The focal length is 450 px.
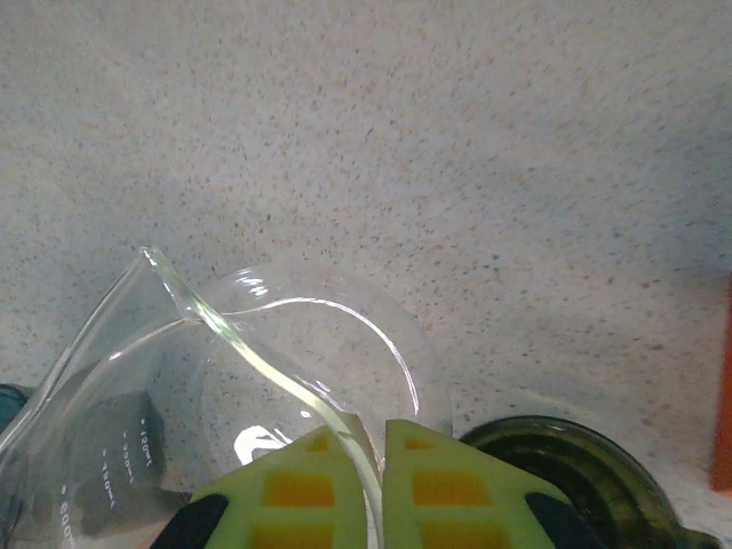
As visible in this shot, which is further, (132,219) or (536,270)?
(132,219)

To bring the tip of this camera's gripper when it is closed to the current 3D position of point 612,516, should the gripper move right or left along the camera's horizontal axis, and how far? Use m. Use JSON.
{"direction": "right", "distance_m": 0.108}

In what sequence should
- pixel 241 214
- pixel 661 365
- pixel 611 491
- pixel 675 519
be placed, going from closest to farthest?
pixel 675 519 < pixel 611 491 < pixel 661 365 < pixel 241 214

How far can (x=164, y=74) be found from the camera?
1.349 ft

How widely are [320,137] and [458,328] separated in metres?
0.18

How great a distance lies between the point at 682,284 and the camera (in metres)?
0.27

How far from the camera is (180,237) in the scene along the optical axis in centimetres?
35.4

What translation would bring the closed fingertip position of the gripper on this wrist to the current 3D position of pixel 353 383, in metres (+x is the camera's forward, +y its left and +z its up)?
(0.193, 0.010, -0.032)

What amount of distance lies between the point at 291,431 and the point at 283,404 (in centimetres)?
1.3

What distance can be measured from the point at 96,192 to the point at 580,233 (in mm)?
389

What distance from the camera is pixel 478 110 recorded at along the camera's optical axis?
335 millimetres

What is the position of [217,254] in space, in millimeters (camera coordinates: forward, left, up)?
(343, 115, 19)

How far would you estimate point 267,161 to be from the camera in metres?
0.36

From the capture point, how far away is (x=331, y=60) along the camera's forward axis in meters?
0.38

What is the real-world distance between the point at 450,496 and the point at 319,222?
27.7 cm

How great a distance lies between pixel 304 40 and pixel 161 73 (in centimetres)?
13.9

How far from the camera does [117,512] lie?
0.20 m

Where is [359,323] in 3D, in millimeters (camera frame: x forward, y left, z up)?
(304, 5, -30)

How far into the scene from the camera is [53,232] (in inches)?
15.04

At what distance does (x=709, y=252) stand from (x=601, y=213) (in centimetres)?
6.6

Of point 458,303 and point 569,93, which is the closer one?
point 458,303

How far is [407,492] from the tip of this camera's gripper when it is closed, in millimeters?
27

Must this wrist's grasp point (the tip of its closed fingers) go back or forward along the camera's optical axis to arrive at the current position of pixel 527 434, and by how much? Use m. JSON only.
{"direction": "forward", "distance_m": 0.099}

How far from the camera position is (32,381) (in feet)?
1.12

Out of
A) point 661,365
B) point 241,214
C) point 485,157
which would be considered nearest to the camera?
point 661,365

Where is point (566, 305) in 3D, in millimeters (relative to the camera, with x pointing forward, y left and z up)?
(282, -126, -17)
